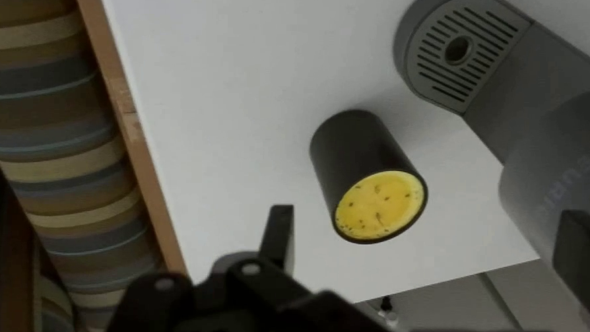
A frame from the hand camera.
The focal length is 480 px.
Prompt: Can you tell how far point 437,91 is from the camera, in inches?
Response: 17.9

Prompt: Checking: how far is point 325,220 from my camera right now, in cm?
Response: 57.1

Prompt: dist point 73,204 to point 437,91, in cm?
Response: 40.1

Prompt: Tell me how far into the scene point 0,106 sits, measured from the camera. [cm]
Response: 47.8

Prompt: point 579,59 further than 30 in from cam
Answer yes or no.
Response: no

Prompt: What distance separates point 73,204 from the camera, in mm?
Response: 546

